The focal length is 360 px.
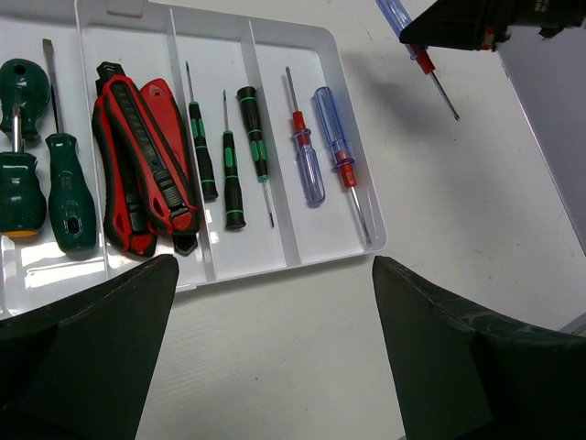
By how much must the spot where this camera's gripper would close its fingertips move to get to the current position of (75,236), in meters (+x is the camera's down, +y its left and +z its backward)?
(-0.007, 0.150, -0.114)

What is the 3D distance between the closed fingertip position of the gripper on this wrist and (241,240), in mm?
198

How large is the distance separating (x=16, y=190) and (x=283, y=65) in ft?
0.970

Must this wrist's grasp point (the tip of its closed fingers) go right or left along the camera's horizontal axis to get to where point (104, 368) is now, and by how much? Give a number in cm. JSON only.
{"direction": "left", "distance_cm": 4.2}

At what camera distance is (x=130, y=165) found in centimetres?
29.8

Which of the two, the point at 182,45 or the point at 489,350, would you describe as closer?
the point at 489,350

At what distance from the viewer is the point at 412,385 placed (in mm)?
104

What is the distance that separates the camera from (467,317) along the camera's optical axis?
8.2cm

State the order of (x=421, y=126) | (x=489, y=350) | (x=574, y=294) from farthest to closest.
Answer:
1. (x=574, y=294)
2. (x=421, y=126)
3. (x=489, y=350)

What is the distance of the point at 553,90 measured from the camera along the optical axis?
24.28 inches

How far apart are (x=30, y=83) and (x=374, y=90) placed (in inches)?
14.80

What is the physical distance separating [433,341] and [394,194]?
1.212ft

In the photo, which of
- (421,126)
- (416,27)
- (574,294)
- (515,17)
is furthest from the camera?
(574,294)

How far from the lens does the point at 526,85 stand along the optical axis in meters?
0.628

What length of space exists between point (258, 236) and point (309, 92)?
0.189 m

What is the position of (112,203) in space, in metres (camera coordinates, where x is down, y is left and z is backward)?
(-0.016, 0.138, -0.285)

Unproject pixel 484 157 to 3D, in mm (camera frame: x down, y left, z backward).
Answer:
(-98, -294, -528)

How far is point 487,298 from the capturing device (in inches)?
18.08

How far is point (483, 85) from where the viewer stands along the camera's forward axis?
57.2cm

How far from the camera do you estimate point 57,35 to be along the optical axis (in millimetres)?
321

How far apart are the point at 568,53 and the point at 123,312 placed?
771 millimetres

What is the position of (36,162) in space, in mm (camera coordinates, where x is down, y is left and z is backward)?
(-46, 190, -270)

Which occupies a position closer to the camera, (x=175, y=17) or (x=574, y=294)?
(x=175, y=17)

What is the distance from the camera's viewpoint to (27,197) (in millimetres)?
257

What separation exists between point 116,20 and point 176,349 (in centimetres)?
30.9

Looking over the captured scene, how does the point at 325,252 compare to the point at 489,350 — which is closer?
the point at 489,350

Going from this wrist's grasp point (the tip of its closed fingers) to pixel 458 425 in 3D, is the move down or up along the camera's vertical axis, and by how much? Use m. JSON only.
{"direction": "down", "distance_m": 0.027}
